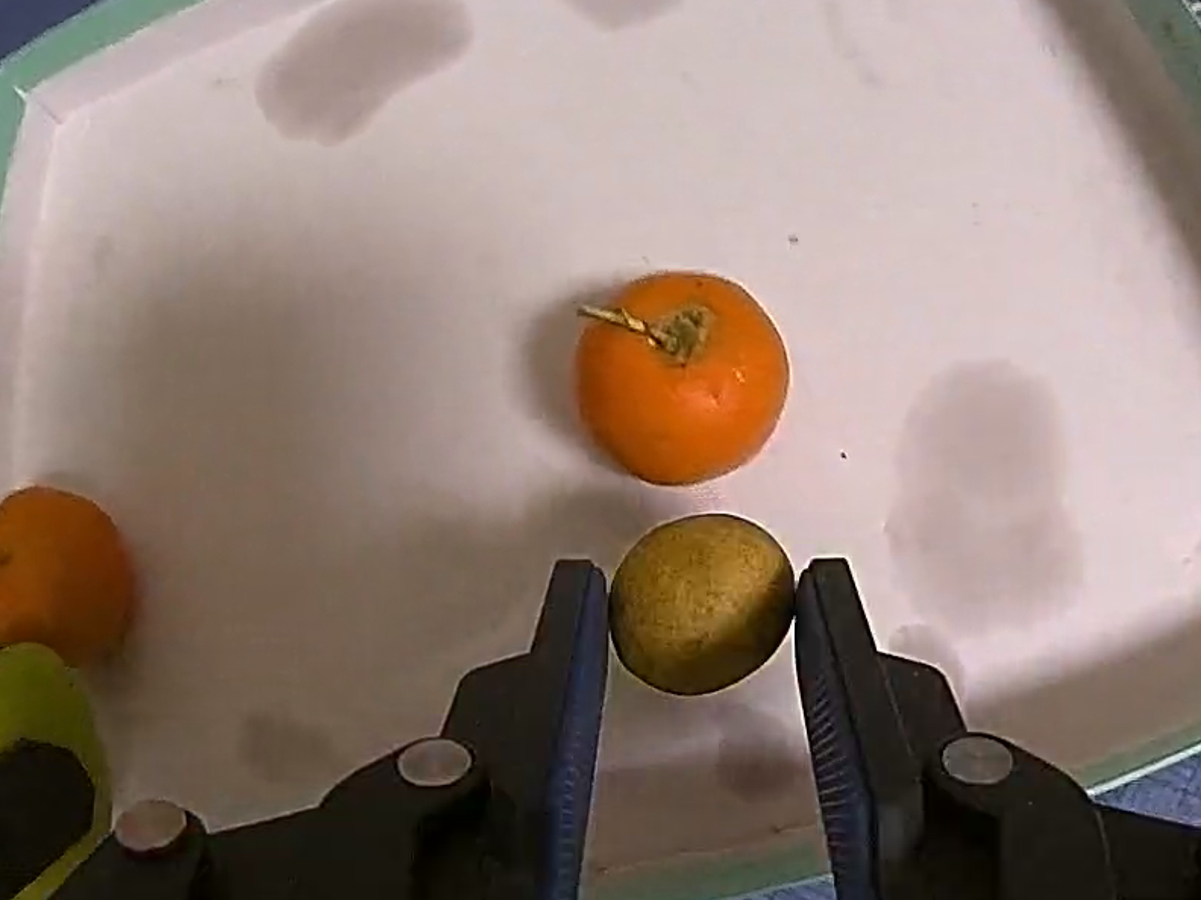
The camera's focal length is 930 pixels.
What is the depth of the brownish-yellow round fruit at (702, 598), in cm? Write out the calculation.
Real size ≈ 2.3 cm
Endpoints: (702, 514), (702, 693)
Size in the image = 693 − 514 = 179 px
Distance = focal length × real size ÷ size in the image = 930 × 2.3 ÷ 179 = 11.9 cm
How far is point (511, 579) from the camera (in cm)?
16.3
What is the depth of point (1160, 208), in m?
0.172
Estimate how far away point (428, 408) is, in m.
0.178
